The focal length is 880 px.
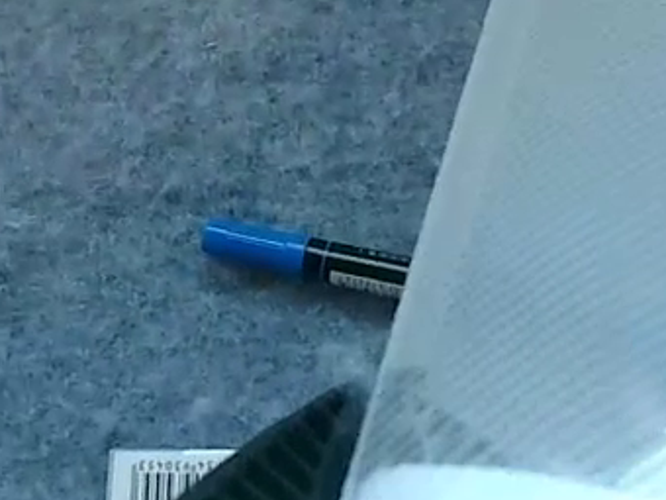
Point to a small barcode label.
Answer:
(169, 483)

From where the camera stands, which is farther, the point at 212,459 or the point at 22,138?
the point at 22,138

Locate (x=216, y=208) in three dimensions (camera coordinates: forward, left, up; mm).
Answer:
(223, 29, 10)

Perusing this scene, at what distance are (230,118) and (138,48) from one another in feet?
0.103

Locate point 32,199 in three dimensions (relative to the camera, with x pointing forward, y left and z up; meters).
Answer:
(0.230, 0.075, 0.013)

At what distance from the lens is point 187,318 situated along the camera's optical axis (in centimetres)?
21.8

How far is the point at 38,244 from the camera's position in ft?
0.746

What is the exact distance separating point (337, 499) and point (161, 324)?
118 millimetres

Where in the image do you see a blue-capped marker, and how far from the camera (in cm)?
(296, 253), 21.2 cm

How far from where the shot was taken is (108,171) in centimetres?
22.9

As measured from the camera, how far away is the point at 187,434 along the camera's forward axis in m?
0.212

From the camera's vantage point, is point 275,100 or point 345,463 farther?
point 275,100

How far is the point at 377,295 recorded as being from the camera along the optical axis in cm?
21.3

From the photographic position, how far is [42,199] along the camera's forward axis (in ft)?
0.754

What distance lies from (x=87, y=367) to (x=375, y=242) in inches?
2.98

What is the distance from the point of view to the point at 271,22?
23.2cm

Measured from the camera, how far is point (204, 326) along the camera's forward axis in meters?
0.217
